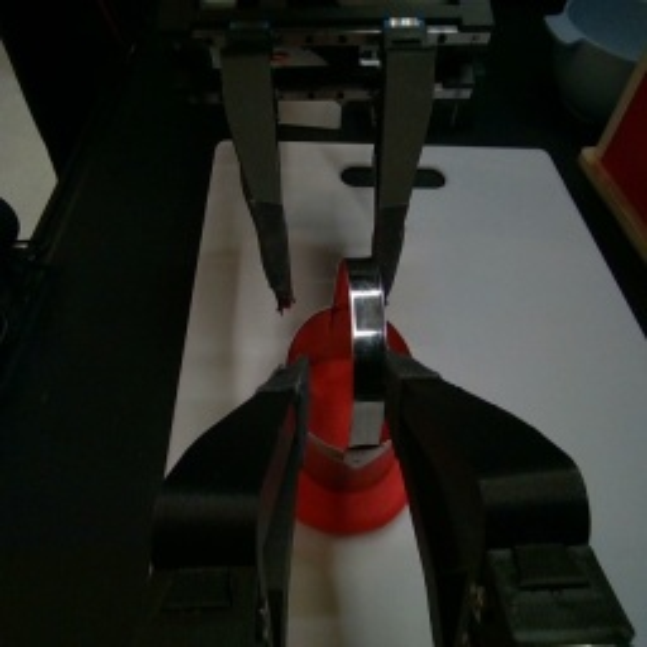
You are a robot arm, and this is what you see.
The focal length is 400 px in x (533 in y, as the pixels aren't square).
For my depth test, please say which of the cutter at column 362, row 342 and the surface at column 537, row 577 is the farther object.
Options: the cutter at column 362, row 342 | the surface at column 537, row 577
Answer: the cutter at column 362, row 342
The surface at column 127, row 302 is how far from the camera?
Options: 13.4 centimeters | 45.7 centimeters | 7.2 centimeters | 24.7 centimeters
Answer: 24.7 centimeters
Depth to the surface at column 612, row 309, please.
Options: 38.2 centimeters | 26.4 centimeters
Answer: 26.4 centimeters
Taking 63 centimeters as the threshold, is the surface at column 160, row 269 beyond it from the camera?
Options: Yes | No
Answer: No
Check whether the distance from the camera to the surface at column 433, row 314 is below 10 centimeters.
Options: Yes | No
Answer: No
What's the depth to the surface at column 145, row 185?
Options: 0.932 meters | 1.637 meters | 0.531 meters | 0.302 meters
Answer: 0.302 meters
